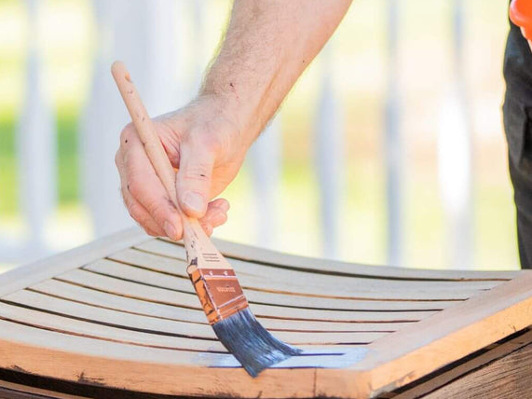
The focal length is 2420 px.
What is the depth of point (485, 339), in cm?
175.3
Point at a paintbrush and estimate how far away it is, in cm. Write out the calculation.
Pixel: (208, 257)
Edges: (111, 66), (263, 369)
Size in pixels = sqrt((263 - 111)**2 + (369 - 66)**2) = 339 px
Real size ~ 24.2 cm
Distance from the camera = focal length * real size / size in pixels = 2420 * 24.2 / 339 = 172.8 cm
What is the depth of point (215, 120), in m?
1.881
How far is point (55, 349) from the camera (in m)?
1.731
